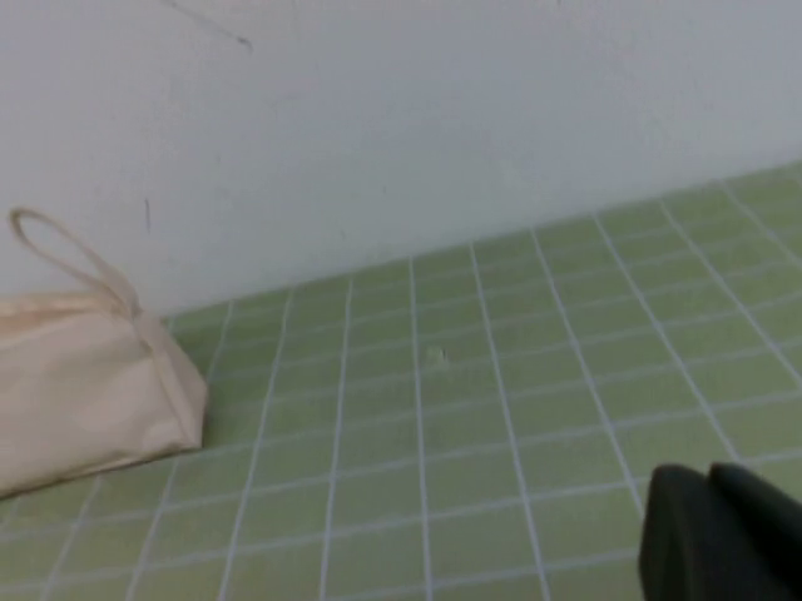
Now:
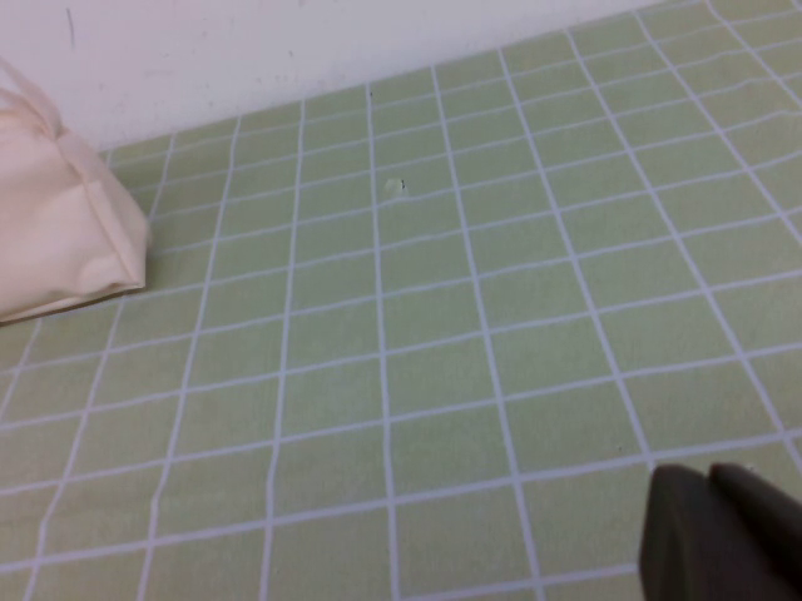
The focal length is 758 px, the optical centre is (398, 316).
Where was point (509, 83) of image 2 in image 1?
[542, 260]
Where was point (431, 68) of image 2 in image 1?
[470, 245]
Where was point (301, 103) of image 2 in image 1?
[349, 275]
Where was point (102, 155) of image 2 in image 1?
[165, 321]
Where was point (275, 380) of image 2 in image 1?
[319, 541]
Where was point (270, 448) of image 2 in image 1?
out of view
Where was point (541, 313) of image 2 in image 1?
[579, 481]
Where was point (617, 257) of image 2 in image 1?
[650, 428]
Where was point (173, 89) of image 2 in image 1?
[235, 262]
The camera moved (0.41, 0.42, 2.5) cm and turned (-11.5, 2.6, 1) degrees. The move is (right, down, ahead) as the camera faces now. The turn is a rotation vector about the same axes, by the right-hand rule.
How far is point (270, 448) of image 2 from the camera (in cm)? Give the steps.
In image 1: out of view, so can't triangulate
Estimated depth ≈ 32.2 cm
